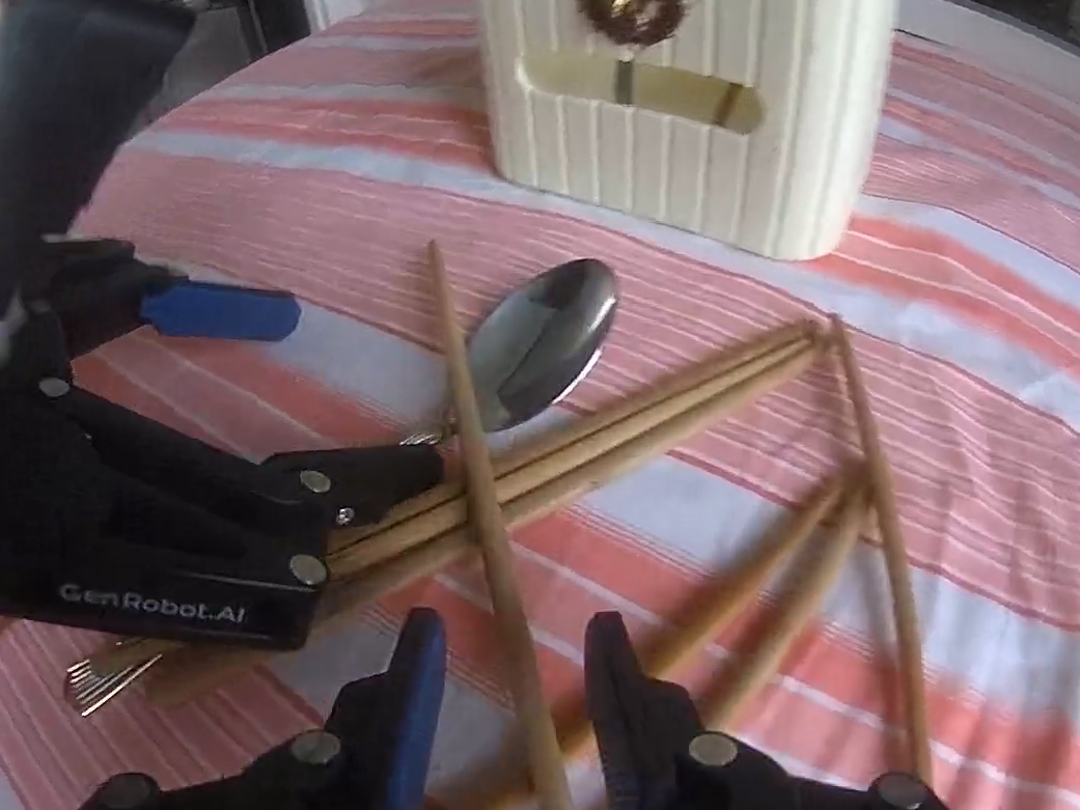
**Question:** What's the as-the-crow-flies distance from the spoon at pixel (543, 333) to the chopstick at pixel (906, 618)? No need to be exact. Use a full sentence.
**Answer:** In the real scene, the spoon at pixel (543, 333) and the chopstick at pixel (906, 618) are separated by 0.13 m, point to point.

**Question:** open gripper how much for the spoon at pixel (543, 333)? No need to be exact. Use a full sentence.
**Answer:** Edge to edge, the spoon at pixel (543, 333) spans 0.05 m.

**Question:** What's the z-distance of the chopstick at pixel (906, 618) from the camera? No need to be exact. Use a full sentence.
**Answer:** The chopstick at pixel (906, 618) sits 0.13 m from the camera.

**Question:** If I'm looking through this camera, how far away is the spoon at pixel (543, 333)? No need to be exact. Use a full sentence.
**Answer:** The photo places the spoon at pixel (543, 333) at a depth of 0.18 m.

